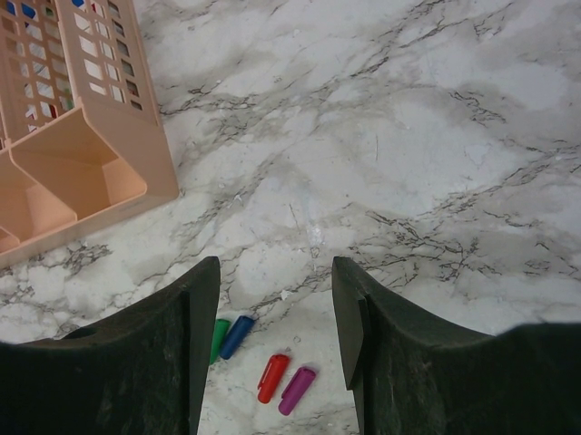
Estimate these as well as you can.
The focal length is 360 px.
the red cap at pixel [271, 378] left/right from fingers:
Left 0.9 cm
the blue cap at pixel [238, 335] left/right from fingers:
Left 3.7 cm
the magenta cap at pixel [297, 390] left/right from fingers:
Right 1.1 cm
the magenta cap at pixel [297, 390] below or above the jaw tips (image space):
Below
